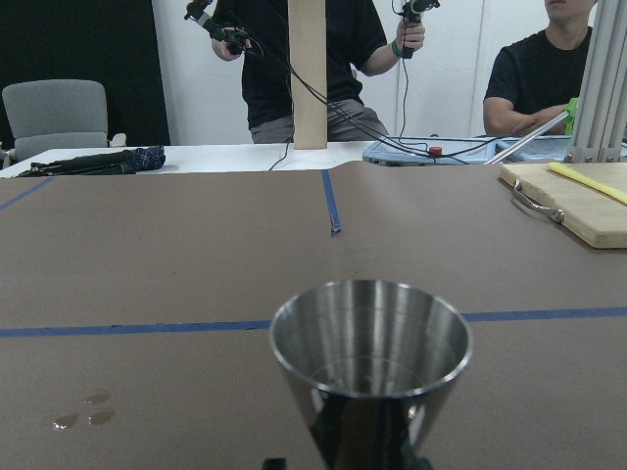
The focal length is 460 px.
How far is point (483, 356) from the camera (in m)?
0.281
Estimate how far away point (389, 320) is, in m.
0.148
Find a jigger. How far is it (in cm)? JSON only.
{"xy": [370, 352], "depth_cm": 15.0}
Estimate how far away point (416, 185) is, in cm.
60.3
